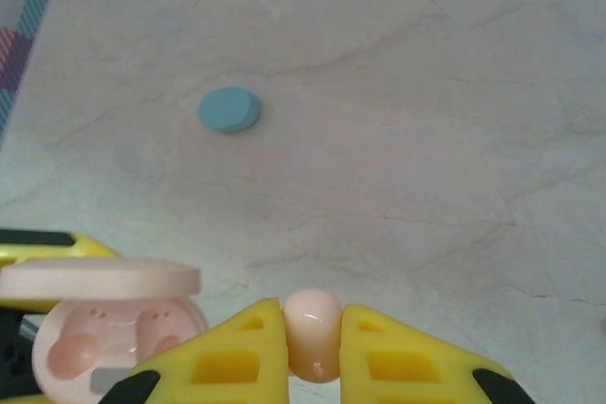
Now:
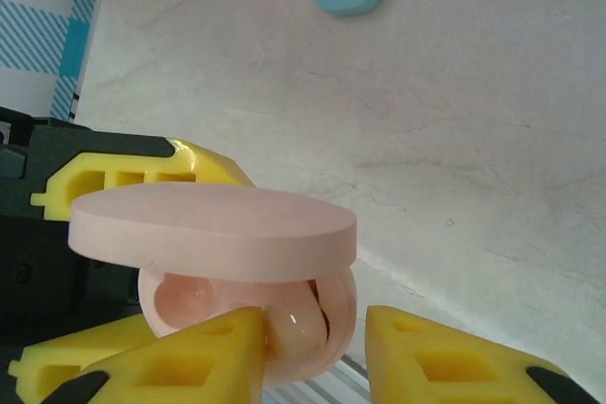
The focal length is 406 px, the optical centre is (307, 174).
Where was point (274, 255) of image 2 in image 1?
moved
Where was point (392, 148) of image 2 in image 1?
[276, 247]
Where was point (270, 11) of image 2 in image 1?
[166, 131]
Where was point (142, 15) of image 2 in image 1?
[49, 138]
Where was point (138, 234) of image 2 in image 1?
moved
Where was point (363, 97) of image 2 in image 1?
[248, 202]
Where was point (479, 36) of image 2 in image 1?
[338, 144]
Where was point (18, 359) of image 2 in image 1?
out of view
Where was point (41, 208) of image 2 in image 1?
out of view
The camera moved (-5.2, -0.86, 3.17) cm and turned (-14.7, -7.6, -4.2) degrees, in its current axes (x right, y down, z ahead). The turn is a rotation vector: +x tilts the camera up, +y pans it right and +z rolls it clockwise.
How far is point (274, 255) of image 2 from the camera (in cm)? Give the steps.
Same point in image 1: it moved, so can't triangulate
Depth by eye ≈ 6.4 cm
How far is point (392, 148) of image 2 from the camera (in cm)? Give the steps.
Same point in image 1: (276, 247)
Lens distortion: small
Without the rotation = (276, 247) rotated by (14.7, 7.6, 4.2) degrees = (329, 141)
Parallax in x = 329 - 392 = -63 px
Pixels from centre = 329 - 307 = 22 px
Depth = (focal length · move right - pixels from centre · move ahead) / parallax = (406 · (-5.2) - 22 · 3.17) / (-63) = (-2111.2 - 69.74) / (-63) = -2180.94 / (-63) = 34.6 cm
